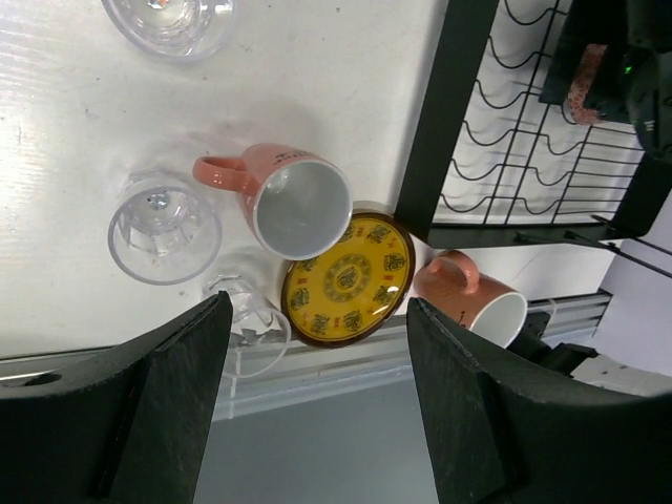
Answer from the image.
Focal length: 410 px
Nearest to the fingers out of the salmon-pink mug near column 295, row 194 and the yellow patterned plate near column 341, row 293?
the salmon-pink mug
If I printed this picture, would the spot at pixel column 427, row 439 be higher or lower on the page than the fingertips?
lower
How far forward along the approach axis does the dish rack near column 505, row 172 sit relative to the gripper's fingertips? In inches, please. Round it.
10 inches
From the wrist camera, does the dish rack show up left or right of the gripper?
right
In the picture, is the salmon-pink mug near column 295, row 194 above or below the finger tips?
above
